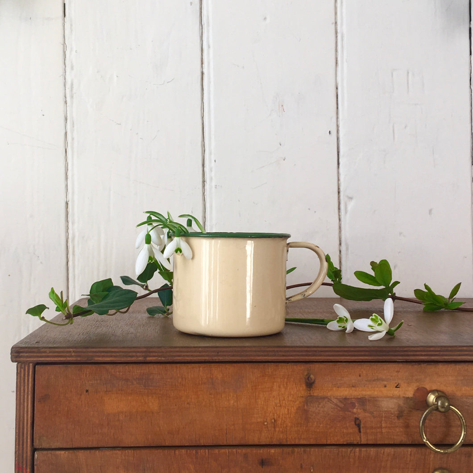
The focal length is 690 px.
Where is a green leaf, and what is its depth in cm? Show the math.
Pixel: (113, 301)
Edges: (83, 309), (137, 293)
Size in pixels = √((137 - 83)² + (309 - 293)²) = 56 px
Actual size ≈ 4.3 cm
Depth = focal length × actual size / size in pixels = 690 × 4.3 / 56 = 53.0 cm
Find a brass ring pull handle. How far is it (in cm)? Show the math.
Pixel: (441, 407)
Edges: (434, 389), (448, 452)
Size in pixels = √((448 - 434)² + (452 - 389)²) = 65 px
Actual size ≈ 4.4 cm
Depth = focal length × actual size / size in pixels = 690 × 4.4 / 65 = 46.7 cm
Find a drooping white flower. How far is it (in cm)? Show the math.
Pixel: (379, 322)
Edges: (358, 329), (393, 313)
Size in pixels = √((393 - 358)² + (329 - 313)²) = 38 px
Actual size ≈ 2.9 cm
Depth = focal length × actual size / size in pixels = 690 × 2.9 / 38 = 52.7 cm
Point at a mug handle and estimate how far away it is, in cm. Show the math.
Pixel: (318, 275)
Edges: (307, 296), (313, 243)
Size in pixels = √((313 - 307)² + (296 - 243)²) = 53 px
Actual size ≈ 4.2 cm
Depth = focal length × actual size / size in pixels = 690 × 4.2 / 53 = 54.7 cm
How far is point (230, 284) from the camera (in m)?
0.50
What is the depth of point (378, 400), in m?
0.47
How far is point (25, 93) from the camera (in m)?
0.73
